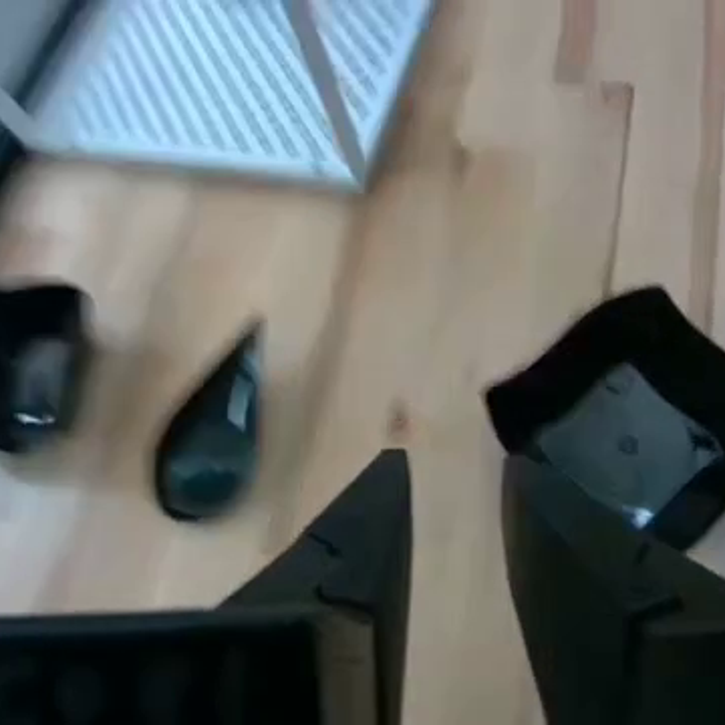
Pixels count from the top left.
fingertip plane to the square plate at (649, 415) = 6 inches
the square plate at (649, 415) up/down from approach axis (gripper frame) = 2 inches down
